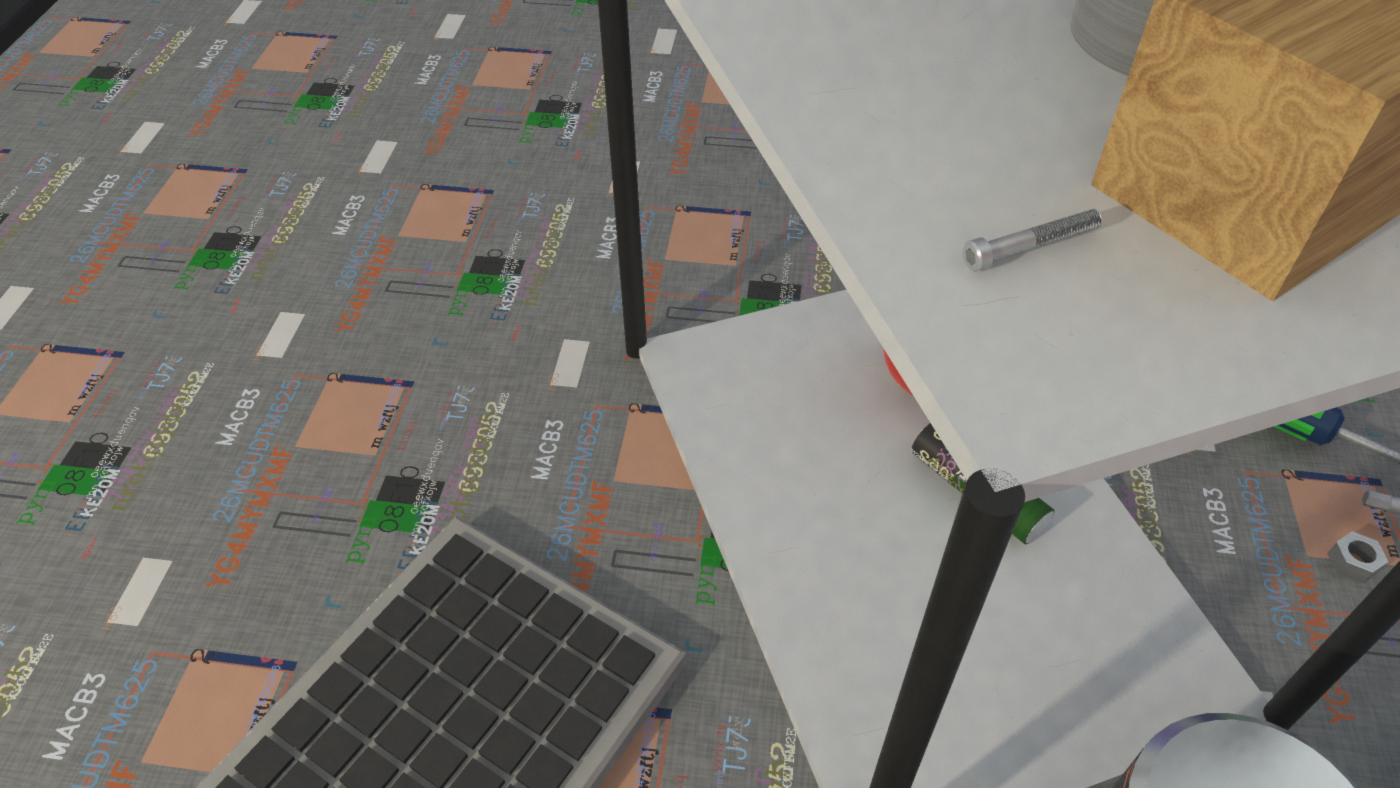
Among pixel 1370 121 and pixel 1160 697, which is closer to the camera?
pixel 1370 121

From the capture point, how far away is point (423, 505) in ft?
1.694

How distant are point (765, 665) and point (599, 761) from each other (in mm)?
85

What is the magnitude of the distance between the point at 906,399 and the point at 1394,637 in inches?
9.48

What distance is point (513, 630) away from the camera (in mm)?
453

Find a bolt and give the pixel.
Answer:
[1027,239]

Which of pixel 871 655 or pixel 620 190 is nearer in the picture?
pixel 871 655

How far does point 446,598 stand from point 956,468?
0.242 m

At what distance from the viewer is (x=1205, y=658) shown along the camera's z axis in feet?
1.489

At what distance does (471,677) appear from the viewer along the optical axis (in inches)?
17.27

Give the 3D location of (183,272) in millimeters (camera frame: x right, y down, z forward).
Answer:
(-306, -72, 627)

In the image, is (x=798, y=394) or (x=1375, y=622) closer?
(x=1375, y=622)

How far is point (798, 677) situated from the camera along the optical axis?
449 mm

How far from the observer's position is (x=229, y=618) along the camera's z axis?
0.476m

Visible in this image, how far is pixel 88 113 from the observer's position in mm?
734

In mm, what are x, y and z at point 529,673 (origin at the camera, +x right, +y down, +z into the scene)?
(-72, 117, 443)

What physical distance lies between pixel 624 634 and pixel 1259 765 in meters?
0.243

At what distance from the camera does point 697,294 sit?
0.613 m
